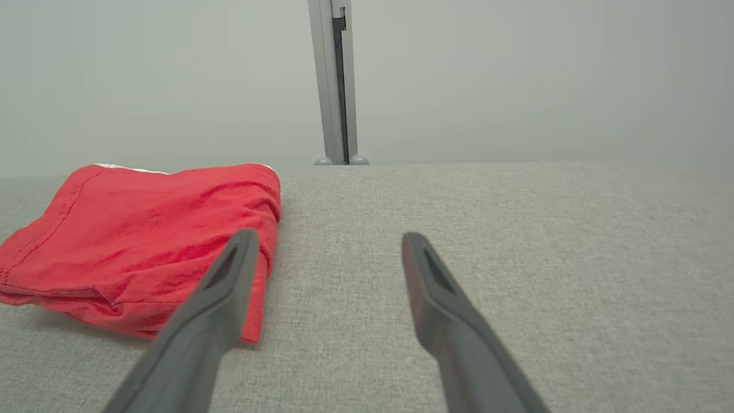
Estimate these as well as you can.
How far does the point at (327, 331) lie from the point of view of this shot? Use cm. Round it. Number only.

21

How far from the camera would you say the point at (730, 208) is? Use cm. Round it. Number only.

31

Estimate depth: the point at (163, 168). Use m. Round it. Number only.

0.77

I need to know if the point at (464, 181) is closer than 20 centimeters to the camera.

No

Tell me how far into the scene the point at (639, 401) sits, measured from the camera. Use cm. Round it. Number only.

17

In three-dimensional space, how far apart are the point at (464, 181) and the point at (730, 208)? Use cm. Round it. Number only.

21

